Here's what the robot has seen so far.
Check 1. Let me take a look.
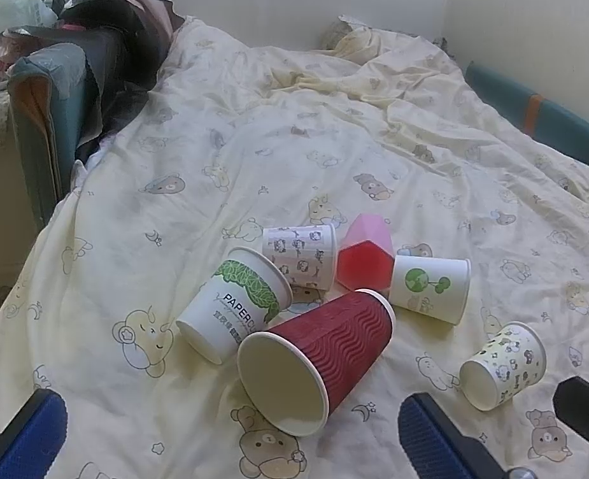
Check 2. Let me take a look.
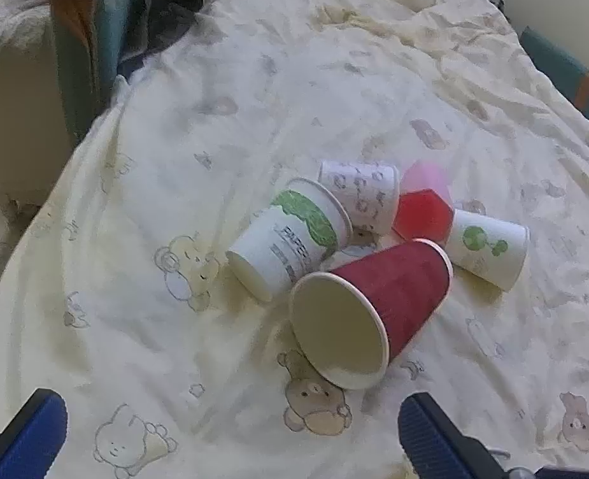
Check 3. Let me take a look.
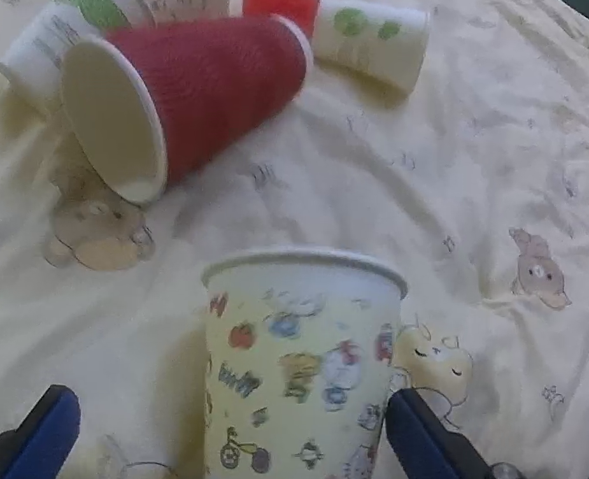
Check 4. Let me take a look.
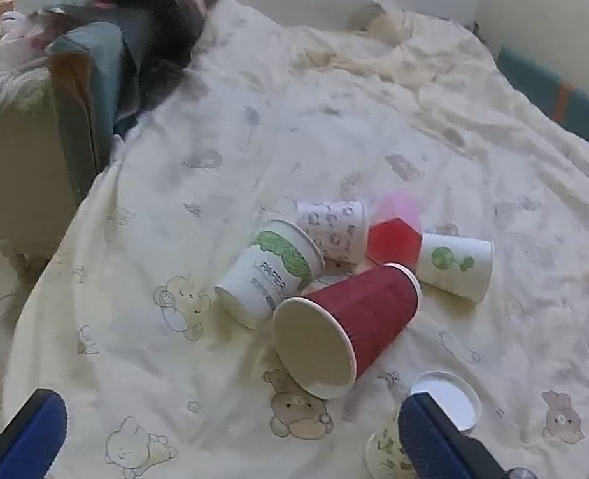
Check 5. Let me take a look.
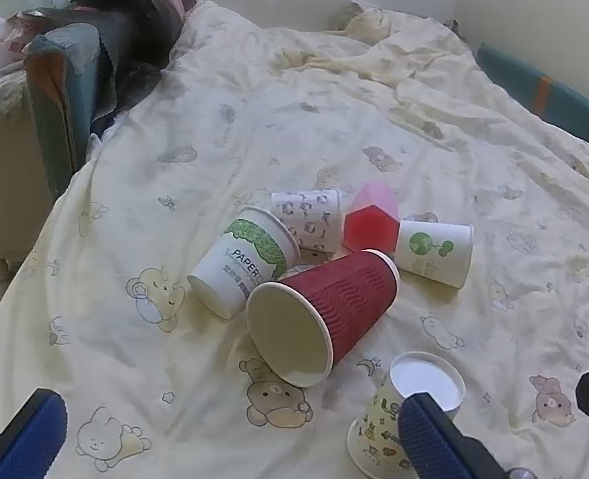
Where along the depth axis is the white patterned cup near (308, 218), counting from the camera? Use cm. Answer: roughly 39.6 cm
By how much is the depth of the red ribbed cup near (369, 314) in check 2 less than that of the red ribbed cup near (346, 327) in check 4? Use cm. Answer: 4.3 cm
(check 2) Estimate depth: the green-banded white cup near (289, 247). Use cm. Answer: roughly 28.4 cm
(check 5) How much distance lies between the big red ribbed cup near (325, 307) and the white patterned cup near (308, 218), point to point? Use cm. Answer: roughly 14.2 cm
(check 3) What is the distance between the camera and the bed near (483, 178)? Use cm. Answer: roughly 28.0 cm
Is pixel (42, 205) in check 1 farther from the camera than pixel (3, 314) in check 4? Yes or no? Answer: no
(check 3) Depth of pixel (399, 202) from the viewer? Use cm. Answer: roughly 23.1 cm
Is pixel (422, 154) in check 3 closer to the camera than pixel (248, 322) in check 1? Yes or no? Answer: yes
